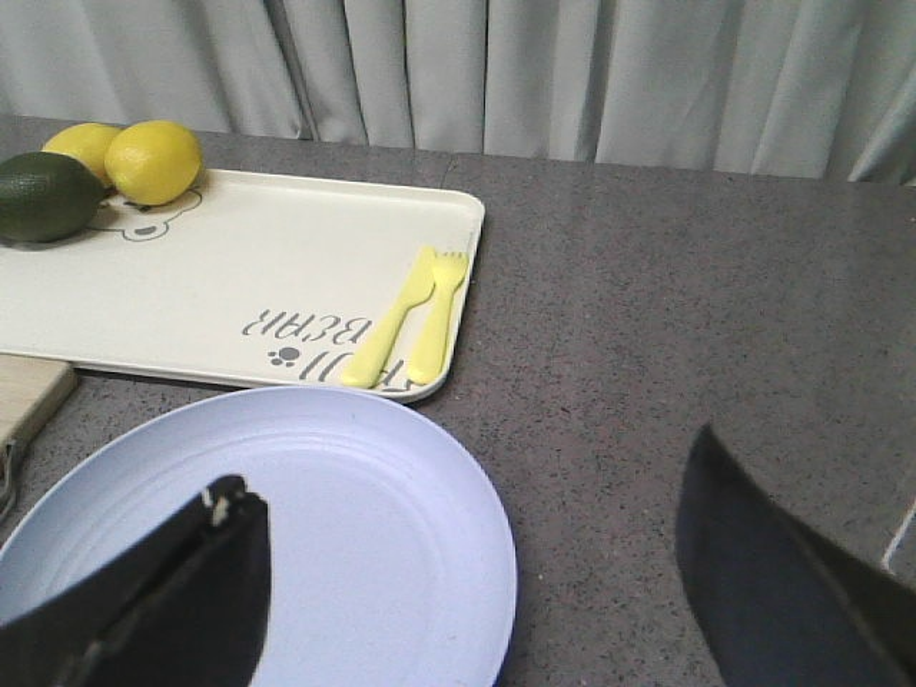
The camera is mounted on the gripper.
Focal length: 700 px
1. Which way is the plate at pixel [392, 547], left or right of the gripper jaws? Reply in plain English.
To reach the plate at pixel [392, 547], the hand has to go left.
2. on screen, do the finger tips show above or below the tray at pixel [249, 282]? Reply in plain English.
In the picture, the finger tips are below the tray at pixel [249, 282].
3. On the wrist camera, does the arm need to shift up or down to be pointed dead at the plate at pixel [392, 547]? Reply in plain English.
In my own camera frame, to point at the plate at pixel [392, 547] I have to go down.
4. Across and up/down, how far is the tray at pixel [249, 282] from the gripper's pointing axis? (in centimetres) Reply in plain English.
Aligning the claw with the tray at pixel [249, 282] in gripper coordinates takes 15.6 cm left and 8.1 cm down.
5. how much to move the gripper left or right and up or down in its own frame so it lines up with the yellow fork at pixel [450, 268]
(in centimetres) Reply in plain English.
The in-plane displacement from the gripper axis to the yellow fork at pixel [450, 268] amounts to 0.9 cm left and 7.2 cm down.
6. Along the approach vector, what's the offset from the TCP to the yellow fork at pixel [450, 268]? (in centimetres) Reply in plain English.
Along where the gripper points, the separation between its tips and the yellow fork at pixel [450, 268] is 41.0 cm.
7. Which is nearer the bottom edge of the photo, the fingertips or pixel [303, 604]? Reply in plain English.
Pixel [303, 604] is nearer the bottom of the photo than the fingertips.
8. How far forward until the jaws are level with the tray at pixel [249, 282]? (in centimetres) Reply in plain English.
The forward distance from the fingertips along the tool axis to the tray at pixel [249, 282] is 39.9 cm.
